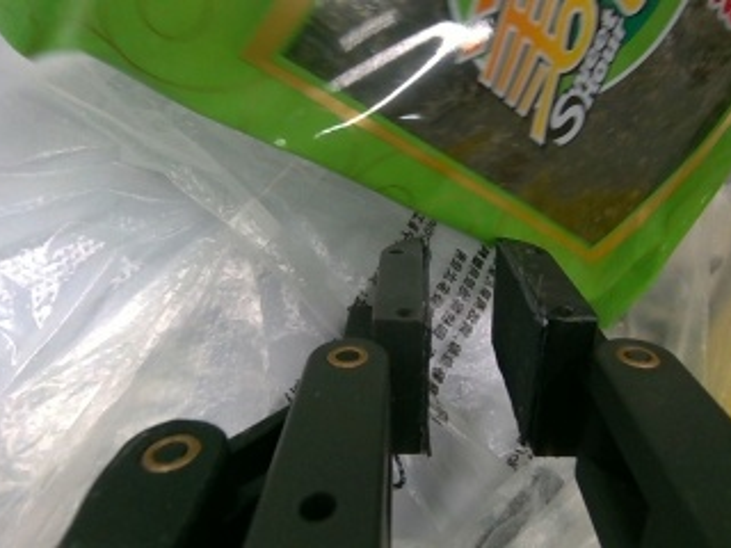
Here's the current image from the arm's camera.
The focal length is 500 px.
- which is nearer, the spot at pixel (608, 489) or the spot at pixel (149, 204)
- The spot at pixel (608, 489).
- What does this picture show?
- A black two-fingered gripper reaches over clear printed plastic packaging toward a shiny, mostly green food package.
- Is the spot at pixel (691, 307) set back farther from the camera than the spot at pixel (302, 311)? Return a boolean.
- True
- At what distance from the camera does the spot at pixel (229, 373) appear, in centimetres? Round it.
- Around 10 centimeters.
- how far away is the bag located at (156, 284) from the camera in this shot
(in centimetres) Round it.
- Around 10 centimeters.
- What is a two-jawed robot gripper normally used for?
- It is used for grasping and holding objects so they can be picked up and moved.
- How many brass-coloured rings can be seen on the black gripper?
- There are three brass-coloured rings.
